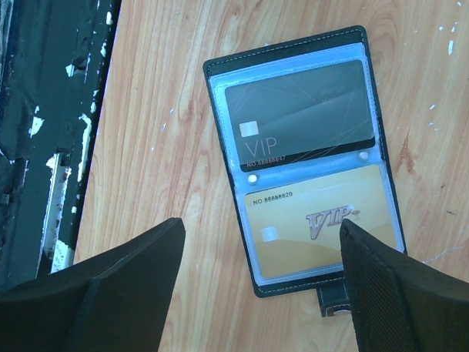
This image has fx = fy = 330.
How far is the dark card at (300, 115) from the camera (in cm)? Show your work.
True span ≈ 8.4 cm
Edge pixels: (233, 129), (368, 102)
Span in pixels = √((368 - 233)² + (129 - 102)²) = 138 px
Depth = focal length · true span / span in pixels = 330 · 8.4 / 138 = 20.1 cm
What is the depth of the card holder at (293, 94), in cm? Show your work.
True span ≈ 17.5 cm
Edge pixels: (282, 43), (342, 311)
Span in pixels = √((342 - 282)² + (311 - 43)²) = 275 px
Depth = focal length · true span / span in pixels = 330 · 17.5 / 275 = 21.0 cm
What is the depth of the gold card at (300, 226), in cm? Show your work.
True span ≈ 8.5 cm
Edge pixels: (253, 238), (388, 206)
Span in pixels = √((388 - 253)² + (238 - 206)²) = 139 px
Depth = focal length · true span / span in pixels = 330 · 8.5 / 139 = 20.2 cm
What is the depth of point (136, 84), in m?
0.216
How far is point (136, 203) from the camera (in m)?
0.223
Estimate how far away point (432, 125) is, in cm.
21.1
